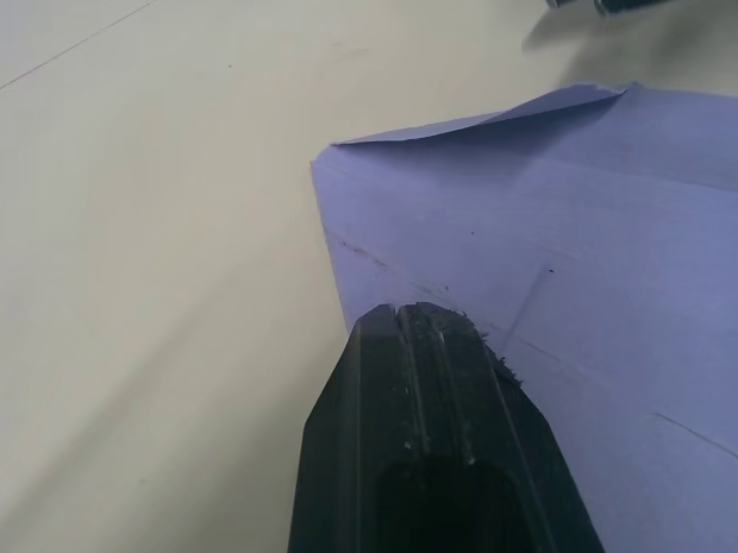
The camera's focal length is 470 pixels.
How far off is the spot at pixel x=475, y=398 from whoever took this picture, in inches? 2.4
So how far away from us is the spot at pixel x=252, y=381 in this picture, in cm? 10.1
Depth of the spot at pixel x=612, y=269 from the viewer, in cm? 9.9
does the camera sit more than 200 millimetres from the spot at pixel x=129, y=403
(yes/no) No.
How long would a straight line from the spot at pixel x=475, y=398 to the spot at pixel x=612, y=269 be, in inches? 2.2
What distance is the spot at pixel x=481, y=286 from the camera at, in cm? 10.3
